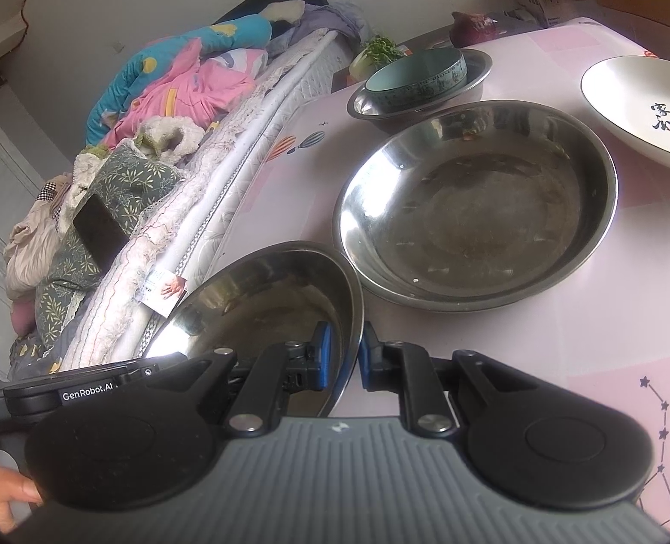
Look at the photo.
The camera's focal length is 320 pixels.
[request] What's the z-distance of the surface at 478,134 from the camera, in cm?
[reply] 23.2
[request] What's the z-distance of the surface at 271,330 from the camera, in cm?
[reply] 20.2
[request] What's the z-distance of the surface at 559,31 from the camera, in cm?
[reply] 30.0
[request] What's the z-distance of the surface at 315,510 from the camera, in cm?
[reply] 3.7
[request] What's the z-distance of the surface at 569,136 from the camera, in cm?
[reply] 16.4
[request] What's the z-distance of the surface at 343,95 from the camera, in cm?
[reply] 50.7
